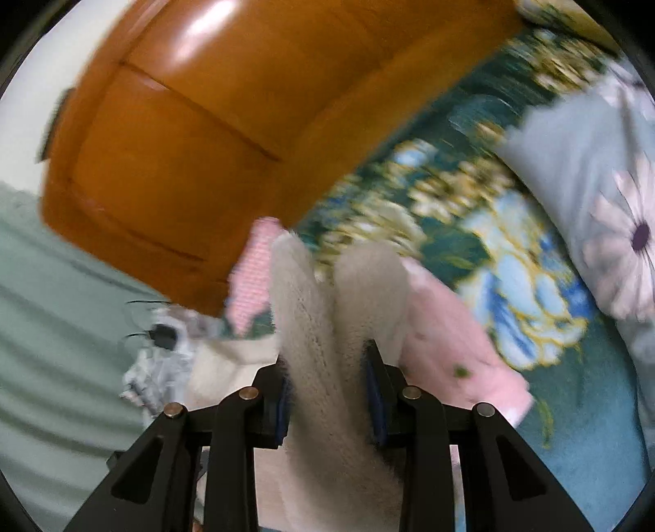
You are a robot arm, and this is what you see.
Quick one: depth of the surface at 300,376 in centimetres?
9.6 cm
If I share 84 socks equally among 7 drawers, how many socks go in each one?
Each drawer gets 12 socks.
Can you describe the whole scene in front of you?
I'm looking at a bed with a dark green and blue floral cover and a curved, glossy wooden headboard, seen at a tilt. My two black gripper fingers are around a bunched-up piece of pale, fuzzy cloth, with pink fabric close to it. A grey-blue pillow with a large pale flower is off to the right, and pale green fabric is on the left.
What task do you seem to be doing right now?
I seem to be picking up or handling pieces of cloth on a bed.
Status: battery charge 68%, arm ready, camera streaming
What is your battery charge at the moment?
It's at 68%.
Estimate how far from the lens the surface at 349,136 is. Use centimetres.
38.2 cm
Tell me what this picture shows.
It shows a black two-fingered gripper at a bunched-up, cream-coloured cloth on a floral-covered bed with a wooden headboard.
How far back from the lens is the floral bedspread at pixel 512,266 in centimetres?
20.9 cm
